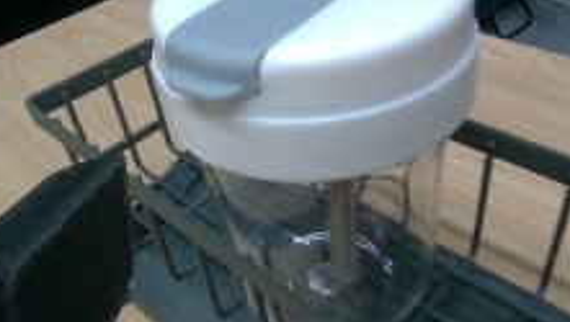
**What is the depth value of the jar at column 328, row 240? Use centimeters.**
14.1 cm

